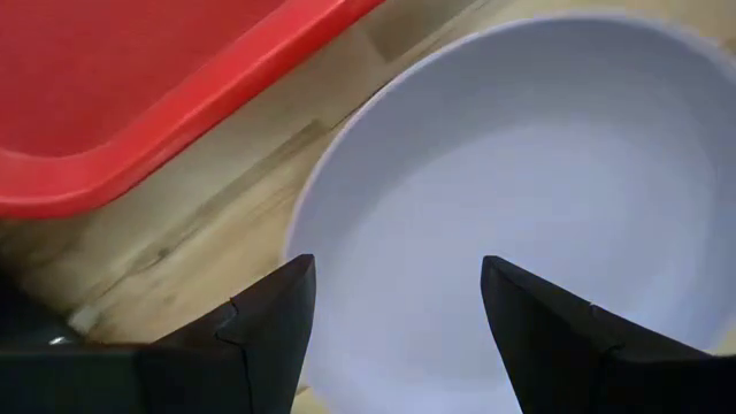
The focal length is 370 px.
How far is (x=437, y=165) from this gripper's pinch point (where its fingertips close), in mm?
99

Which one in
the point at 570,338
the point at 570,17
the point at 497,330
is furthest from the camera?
the point at 570,17

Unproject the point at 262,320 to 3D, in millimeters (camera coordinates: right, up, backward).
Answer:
(-19, -20, -67)

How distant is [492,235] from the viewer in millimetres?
217

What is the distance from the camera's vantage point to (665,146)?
0.208 meters

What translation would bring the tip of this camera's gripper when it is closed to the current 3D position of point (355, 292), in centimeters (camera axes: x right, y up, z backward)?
(-1.9, -2.9, -10.9)

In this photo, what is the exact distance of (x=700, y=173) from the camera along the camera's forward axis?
21.2 cm

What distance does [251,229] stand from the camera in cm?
19.4

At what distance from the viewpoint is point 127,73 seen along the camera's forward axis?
15.5 centimetres

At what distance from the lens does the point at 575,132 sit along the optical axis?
0.200 meters

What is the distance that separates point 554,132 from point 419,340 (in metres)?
0.149

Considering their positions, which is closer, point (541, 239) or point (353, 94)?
point (353, 94)

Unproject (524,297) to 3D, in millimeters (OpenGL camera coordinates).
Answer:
(33, -19, -80)

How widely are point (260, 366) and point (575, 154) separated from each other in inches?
7.93

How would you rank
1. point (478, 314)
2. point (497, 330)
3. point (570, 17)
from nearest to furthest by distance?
point (497, 330), point (570, 17), point (478, 314)

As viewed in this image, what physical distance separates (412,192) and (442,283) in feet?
0.207

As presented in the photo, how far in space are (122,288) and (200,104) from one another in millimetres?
115

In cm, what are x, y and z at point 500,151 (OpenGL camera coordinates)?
(6.9, 3.1, -19.7)

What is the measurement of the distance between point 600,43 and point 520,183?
7.6cm

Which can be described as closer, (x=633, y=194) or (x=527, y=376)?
(x=527, y=376)

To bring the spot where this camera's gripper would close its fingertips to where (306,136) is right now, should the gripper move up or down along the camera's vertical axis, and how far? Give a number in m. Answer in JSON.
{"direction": "up", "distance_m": 0.055}

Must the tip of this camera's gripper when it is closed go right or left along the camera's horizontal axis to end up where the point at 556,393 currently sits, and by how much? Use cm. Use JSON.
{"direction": "right", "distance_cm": 2.5}

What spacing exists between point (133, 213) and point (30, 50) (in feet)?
0.251

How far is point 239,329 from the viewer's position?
0.064 metres

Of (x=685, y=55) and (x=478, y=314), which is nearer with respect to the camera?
(x=685, y=55)

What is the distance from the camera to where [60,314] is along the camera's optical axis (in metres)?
0.196

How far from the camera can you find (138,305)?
0.659 feet
